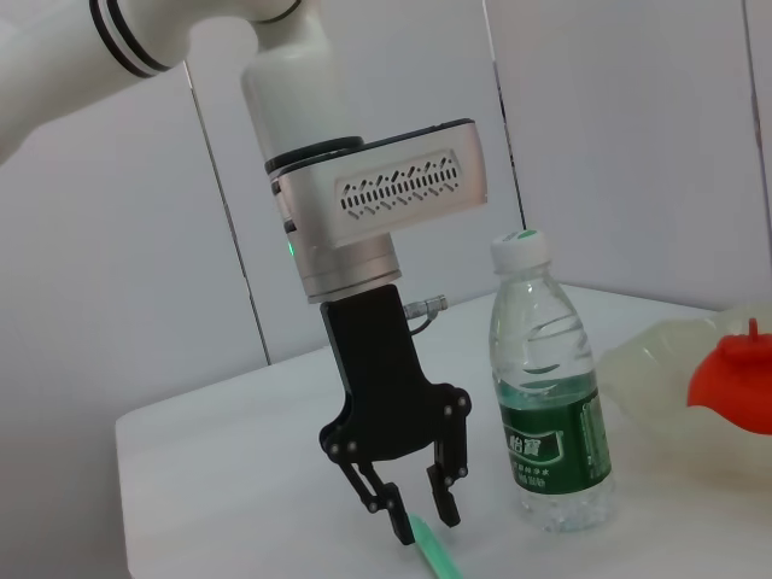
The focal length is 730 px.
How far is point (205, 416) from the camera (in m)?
0.81
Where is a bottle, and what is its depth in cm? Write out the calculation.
Location: (543, 364)
Edges: (519, 233), (571, 530)
Apparent span = √((571 - 519)² + (530 - 233)²) = 302 px
Real span ≈ 17.7 cm
Distance = focal length × real span / apparent span = 730 × 17.7 / 302 = 42.8 cm
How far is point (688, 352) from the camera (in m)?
0.57
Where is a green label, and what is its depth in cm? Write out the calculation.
Location: (559, 446)
Edges: (507, 447), (603, 428)
Apparent span = √((603 - 507)² + (447 - 428)²) = 98 px
Real span ≈ 5.7 cm
Distance = focal length × real span / apparent span = 730 × 5.7 / 98 = 42.5 cm
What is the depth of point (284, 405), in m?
0.79
